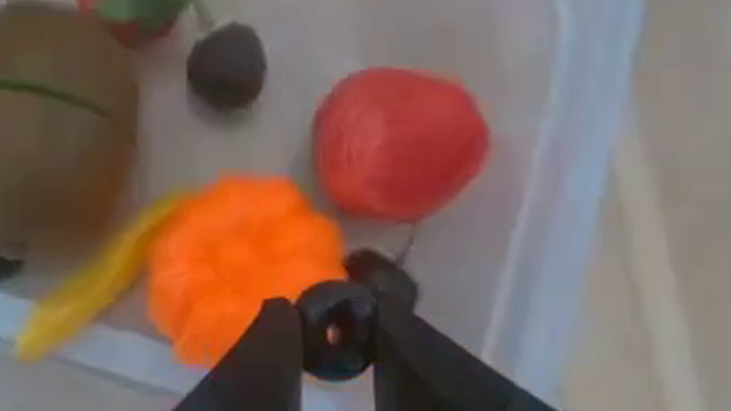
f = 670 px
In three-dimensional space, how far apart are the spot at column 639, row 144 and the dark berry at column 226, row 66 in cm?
roughly 16.0 centimetres
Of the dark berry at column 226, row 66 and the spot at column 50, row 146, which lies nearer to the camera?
the spot at column 50, row 146
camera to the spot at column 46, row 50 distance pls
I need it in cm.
roughly 15.8 centimetres
